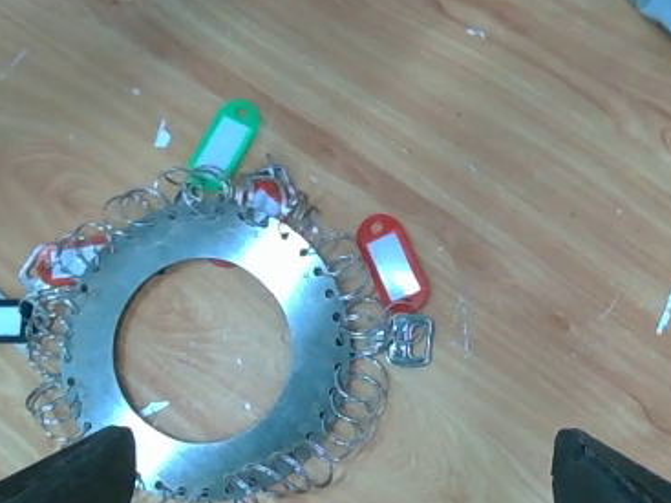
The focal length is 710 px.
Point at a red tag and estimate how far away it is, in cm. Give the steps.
Pixel: (403, 286)
Edges: (373, 217), (413, 311)
Size in the image = √((413 − 373)² + (311 − 217)²) = 102 px
Real size ≈ 4.9 cm
Distance = focal length × real size / size in the image = 710 × 4.9 / 102 = 34.1 cm
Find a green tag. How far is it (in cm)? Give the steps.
Pixel: (223, 147)
Edges: (212, 167), (250, 100)
Size in the image = √((250 − 212)² + (167 − 100)²) = 77 px
Real size ≈ 3.8 cm
Distance = focal length × real size / size in the image = 710 × 3.8 / 77 = 35.0 cm
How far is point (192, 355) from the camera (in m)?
0.338
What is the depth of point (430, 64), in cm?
33.7
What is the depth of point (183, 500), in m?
0.328
